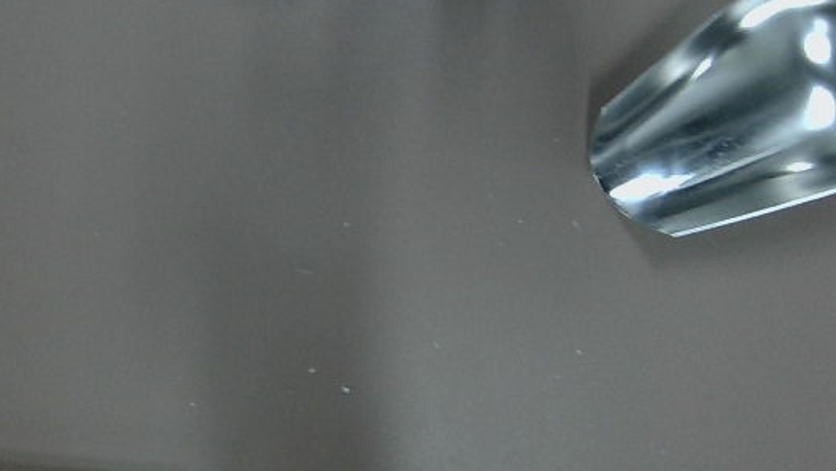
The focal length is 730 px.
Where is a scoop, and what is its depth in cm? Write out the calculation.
Pixel: (733, 131)
Opposite edges: (709, 21), (764, 214)
Size in the image = sqrt((764 - 709)^2 + (214 - 21)^2) = 201 px
True size: about 9.2 cm
Depth = focal length * true size / size in the image = 730 * 9.2 / 201 = 33.4 cm
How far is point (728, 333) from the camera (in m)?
0.360
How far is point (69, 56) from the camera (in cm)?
39.3
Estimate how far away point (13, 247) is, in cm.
39.0
